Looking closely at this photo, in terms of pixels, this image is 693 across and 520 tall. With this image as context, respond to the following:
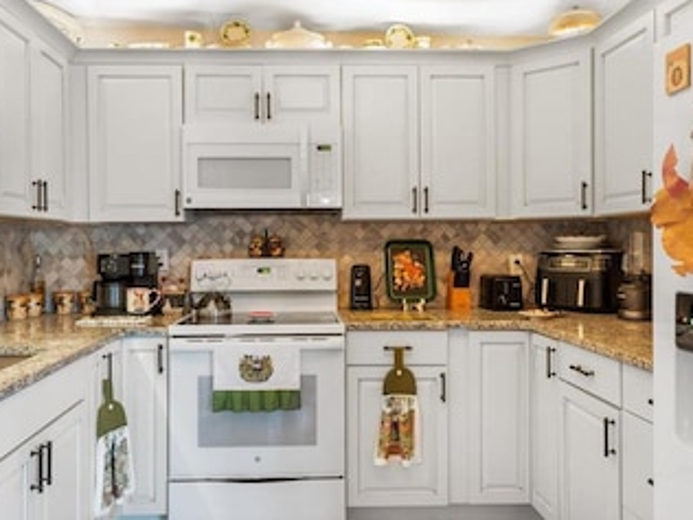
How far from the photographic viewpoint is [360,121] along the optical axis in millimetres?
3249

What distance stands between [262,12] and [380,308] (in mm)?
1761

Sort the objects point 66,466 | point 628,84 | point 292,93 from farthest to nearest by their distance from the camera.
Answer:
point 292,93
point 628,84
point 66,466

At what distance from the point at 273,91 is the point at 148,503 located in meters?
2.12

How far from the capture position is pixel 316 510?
2.79m

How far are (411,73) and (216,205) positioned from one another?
4.10ft

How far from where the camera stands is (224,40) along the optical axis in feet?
10.7

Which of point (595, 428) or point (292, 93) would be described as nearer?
point (595, 428)

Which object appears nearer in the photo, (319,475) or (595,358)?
(595,358)

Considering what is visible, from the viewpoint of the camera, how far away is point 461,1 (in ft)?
10.7

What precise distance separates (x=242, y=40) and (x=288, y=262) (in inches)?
48.4

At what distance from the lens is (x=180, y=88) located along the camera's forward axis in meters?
3.17

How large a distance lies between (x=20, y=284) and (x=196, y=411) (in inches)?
50.5

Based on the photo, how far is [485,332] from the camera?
294 cm

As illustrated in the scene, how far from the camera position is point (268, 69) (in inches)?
126

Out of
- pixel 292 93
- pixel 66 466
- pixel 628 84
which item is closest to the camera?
pixel 66 466

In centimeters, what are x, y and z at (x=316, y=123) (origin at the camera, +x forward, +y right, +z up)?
(314, -16, 71)

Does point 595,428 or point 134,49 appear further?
point 134,49

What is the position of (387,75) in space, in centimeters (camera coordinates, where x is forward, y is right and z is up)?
(325, 21, 98)

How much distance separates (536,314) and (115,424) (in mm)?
2042

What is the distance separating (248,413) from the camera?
2762 mm

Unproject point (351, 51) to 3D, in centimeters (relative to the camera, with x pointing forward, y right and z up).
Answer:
(322, 2, 110)

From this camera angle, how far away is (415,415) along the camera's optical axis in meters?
2.85
